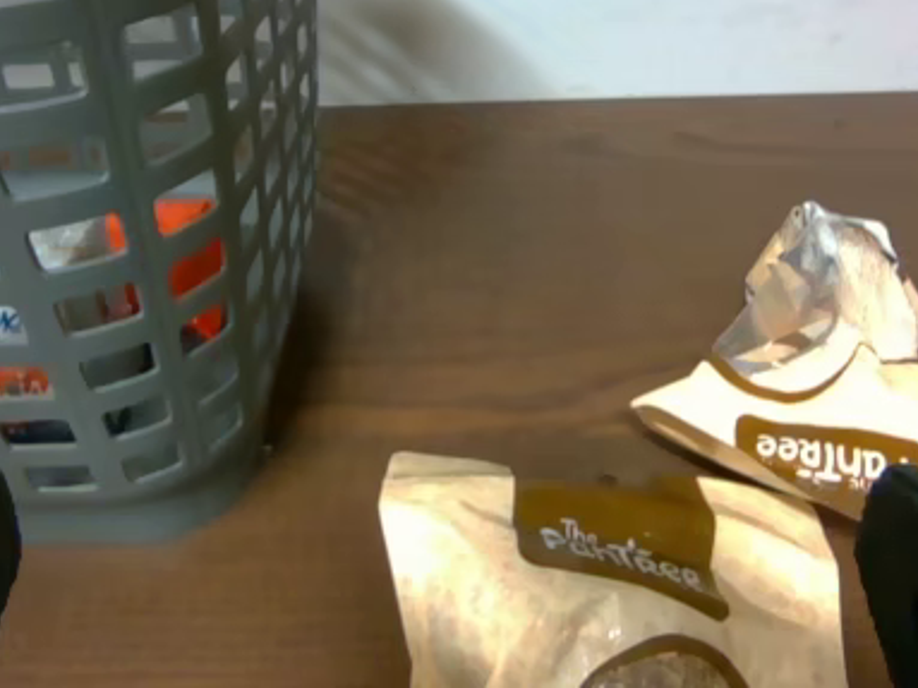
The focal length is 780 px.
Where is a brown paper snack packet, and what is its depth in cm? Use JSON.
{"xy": [576, 583], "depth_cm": 22.4}
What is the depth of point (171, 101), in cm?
19.0
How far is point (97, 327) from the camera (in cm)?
21.9
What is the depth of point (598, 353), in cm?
36.4
